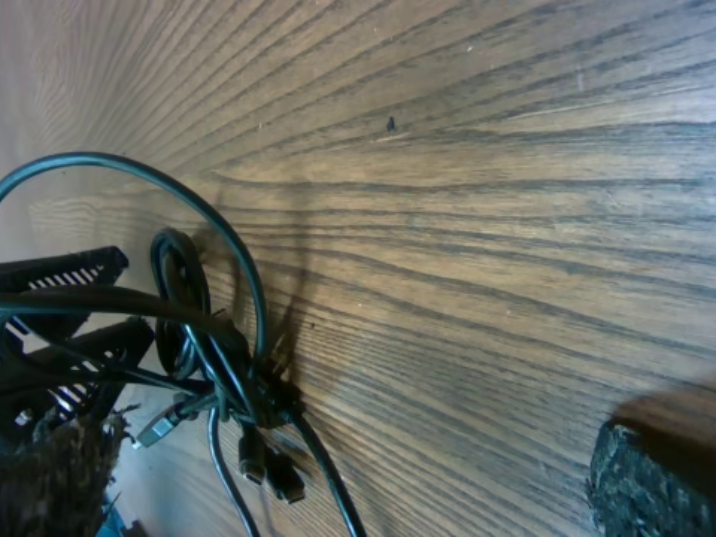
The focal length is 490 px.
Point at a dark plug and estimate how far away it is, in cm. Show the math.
Position in the image: (285, 484)
Edge pixels: (269, 449), (295, 501)
Size in pixels = sqrt((295 - 269)**2 + (501 - 449)**2) = 58 px
Physical size ~ 2.4 cm
Distance from the camera = focal length * physical size / size in pixels = 490 * 2.4 / 58 = 20.3 cm
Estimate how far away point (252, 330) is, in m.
0.212
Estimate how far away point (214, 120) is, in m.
0.203
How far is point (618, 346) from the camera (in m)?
0.092
